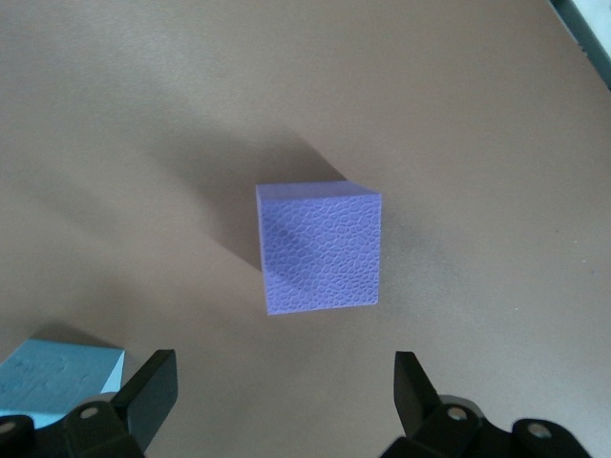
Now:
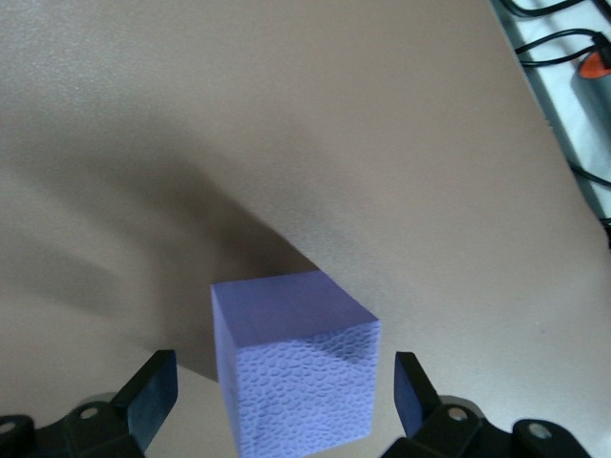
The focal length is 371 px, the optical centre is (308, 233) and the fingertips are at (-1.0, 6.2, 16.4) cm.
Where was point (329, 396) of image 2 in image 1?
[338, 257]
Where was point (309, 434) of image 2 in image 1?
[322, 289]
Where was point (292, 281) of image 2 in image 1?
[321, 183]
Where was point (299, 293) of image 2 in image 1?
[322, 186]
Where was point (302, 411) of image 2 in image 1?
[315, 266]
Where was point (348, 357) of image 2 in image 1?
[354, 223]
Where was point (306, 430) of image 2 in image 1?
[320, 285]
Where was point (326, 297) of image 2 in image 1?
[344, 186]
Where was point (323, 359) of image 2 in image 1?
[331, 221]
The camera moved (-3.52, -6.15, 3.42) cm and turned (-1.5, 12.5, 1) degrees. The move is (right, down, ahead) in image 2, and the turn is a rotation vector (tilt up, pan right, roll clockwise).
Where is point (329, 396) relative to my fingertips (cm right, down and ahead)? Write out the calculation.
Match in image 1: (338, 257)
Lens distortion: small
Corrected for the turn = (338, 257) rotated by (1.5, -12.5, -1) degrees = (257, 248)
Disparity in y = 248 - 396 = -148 px
Pixels from centre = 248 - 233 = 15 px
Depth = (focal length * move down - pixels from centre * move ahead) / disparity = (371 * (-6.15) - 15 * 3.42) / (-148) = (-2281.65 - 51.3) / (-148) = -2332.95 / (-148) = 15.8 cm
Right of the camera = (x - centre x) * depth / focal length = (329 - 308) * 15.8 / 371 = 0.9 cm
Down from the camera = (y - centre y) * depth / focal length = (396 - 233) * 15.8 / 371 = 6.9 cm
From the fingertips = (right, down, depth) - fingertips = (0.9, 6.9, 15.8) - (-1.0, 6.2, 16.4) = (1.9, 0.7, -0.6) cm
Would the fingertips close on that exact spot? yes
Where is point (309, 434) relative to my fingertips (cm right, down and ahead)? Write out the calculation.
Match in image 1: (322, 289)
Lens distortion: small
Corrected for the turn = (322, 289) rotated by (1.5, -12.5, -1) degrees = (241, 280)
Disparity in y = 280 - 434 = -154 px
Pixels from centre = 280 - 233 = 47 px
Depth = (focal length * move down - pixels from centre * move ahead) / disparity = (371 * (-6.15) - 47 * 3.42) / (-154) = (-2281.65 - 160.74) / (-154) = -2442.39 / (-154) = 15.9 cm
Right of the camera ~ 0.1 cm
Down from the camera ~ 8.8 cm
From the fingertips = (right, down, depth) - fingertips = (0.1, 8.8, 15.9) - (-1.0, 6.2, 16.4) = (1.1, 2.6, -0.5) cm
Would the fingertips close on that exact spot? no
